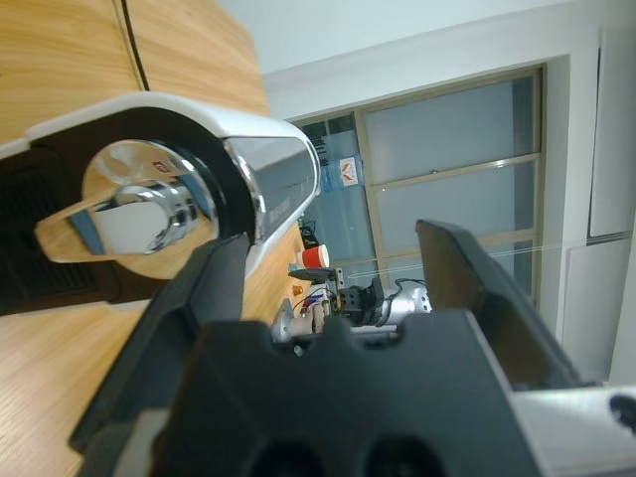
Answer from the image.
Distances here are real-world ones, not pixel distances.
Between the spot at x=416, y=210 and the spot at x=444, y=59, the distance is 3.4 ft.
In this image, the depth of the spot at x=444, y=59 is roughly 6.2 ft.
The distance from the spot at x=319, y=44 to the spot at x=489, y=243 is 6.5 ft.
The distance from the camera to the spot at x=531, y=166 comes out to 7.1 ft.
